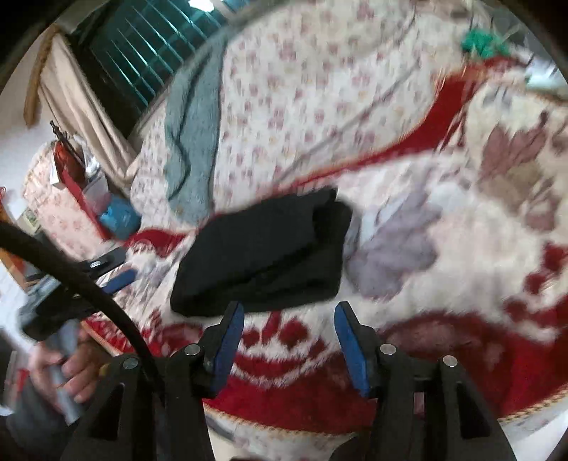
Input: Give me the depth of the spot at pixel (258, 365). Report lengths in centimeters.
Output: Estimated at 17.8 centimeters.
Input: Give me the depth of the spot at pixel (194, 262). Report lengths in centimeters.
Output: Estimated at 26.1 centimeters.
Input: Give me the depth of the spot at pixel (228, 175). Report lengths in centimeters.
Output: Estimated at 62.5 centimeters.
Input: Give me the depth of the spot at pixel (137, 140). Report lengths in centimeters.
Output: Estimated at 103.9 centimeters.
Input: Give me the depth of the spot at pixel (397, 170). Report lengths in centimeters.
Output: Estimated at 29.2 centimeters.
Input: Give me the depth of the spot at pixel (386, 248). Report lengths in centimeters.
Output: Estimated at 18.7 centimeters.
